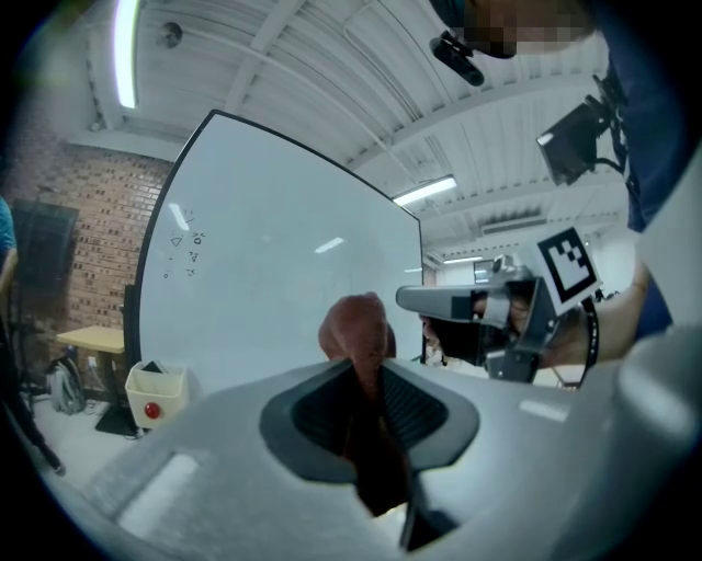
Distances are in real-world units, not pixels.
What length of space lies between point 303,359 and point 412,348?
63.8cm

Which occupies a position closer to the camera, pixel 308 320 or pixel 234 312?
pixel 234 312

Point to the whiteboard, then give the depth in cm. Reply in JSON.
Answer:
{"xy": [274, 252], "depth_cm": 43.3}

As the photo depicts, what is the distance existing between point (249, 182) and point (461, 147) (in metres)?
2.15

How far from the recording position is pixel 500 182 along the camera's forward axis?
5.881ft

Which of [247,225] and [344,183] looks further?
[344,183]

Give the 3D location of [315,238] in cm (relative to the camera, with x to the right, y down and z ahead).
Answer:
(-14.2, -13.7, 52.7)

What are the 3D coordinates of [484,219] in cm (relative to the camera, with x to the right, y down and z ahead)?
(254.4, -123.7, 284.8)

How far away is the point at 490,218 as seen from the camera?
9.088ft

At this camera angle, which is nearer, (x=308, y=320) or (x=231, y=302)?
(x=231, y=302)

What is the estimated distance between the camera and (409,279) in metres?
0.90

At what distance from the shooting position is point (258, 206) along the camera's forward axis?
1.312 feet

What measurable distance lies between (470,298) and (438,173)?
96.85 inches

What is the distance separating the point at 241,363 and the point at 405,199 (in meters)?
2.13

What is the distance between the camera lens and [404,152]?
1602mm

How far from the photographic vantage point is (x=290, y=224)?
467mm

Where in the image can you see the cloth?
(357,329)

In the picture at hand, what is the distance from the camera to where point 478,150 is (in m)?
1.39

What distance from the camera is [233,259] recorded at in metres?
0.35
